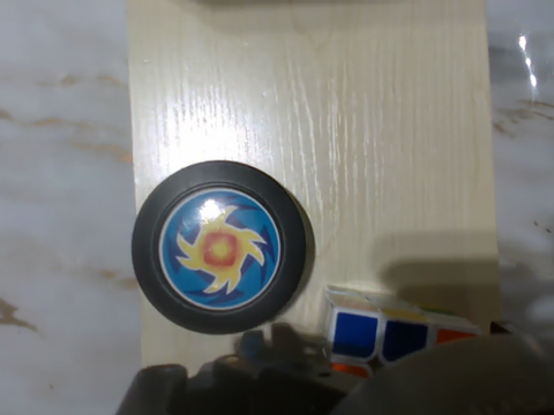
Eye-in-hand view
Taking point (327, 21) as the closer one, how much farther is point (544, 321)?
13.1cm
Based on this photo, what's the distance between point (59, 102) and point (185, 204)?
21.6cm
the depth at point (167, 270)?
21.6cm
